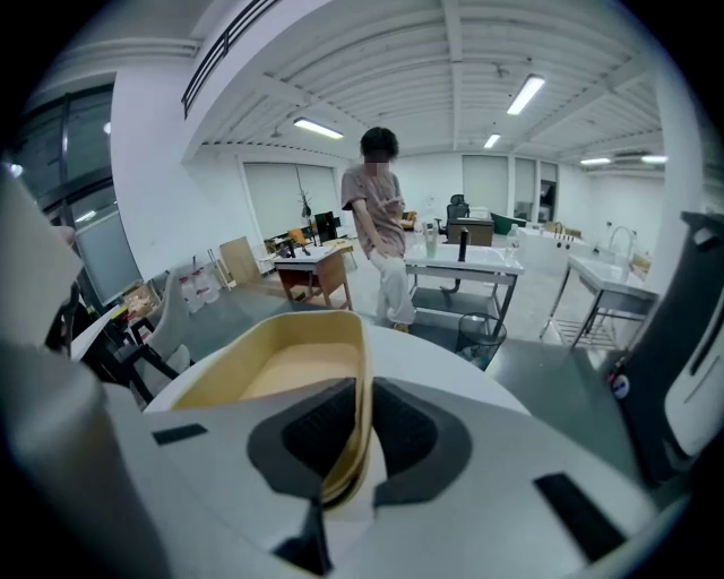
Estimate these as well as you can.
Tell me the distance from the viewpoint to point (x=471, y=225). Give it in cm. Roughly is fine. 256
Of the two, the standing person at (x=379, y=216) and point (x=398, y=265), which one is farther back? standing person at (x=379, y=216)
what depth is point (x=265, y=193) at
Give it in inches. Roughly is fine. 130
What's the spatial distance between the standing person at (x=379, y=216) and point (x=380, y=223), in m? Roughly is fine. 0.04
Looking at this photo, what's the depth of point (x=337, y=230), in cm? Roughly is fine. 569
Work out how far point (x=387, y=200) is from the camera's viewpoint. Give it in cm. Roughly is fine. 105
